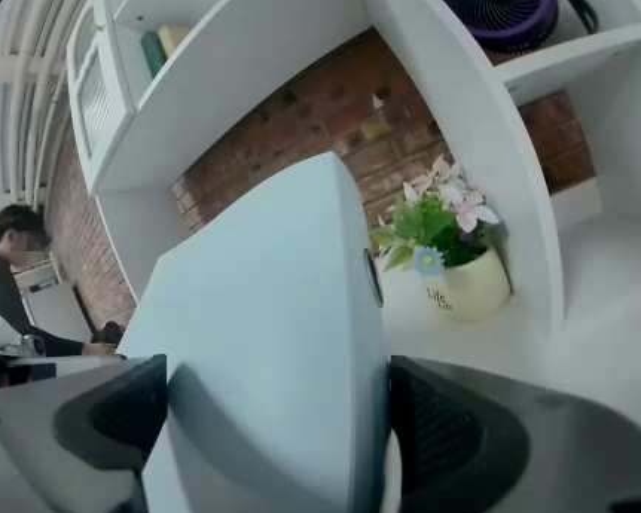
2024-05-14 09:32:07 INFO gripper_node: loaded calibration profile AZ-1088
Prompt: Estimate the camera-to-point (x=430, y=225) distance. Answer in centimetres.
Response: 26.5

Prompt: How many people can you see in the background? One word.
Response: One

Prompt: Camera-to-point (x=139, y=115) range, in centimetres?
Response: 27.7

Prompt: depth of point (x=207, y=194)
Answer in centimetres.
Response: 65.7

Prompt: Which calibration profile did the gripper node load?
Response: AZ-1088

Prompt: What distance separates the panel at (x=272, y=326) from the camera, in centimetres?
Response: 8.3

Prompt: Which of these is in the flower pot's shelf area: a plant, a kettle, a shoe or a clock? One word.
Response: Plant

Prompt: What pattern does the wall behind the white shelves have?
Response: Reddish-brown brick

